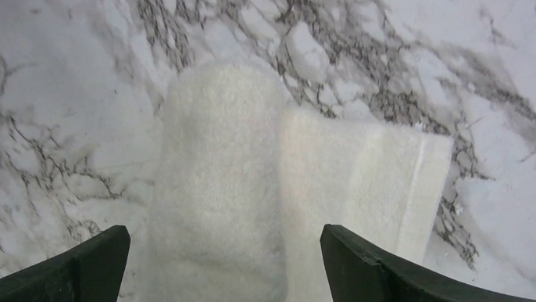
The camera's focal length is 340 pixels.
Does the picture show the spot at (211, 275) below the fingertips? yes
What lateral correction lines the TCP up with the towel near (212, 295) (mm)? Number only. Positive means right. -5
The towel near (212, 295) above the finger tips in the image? no
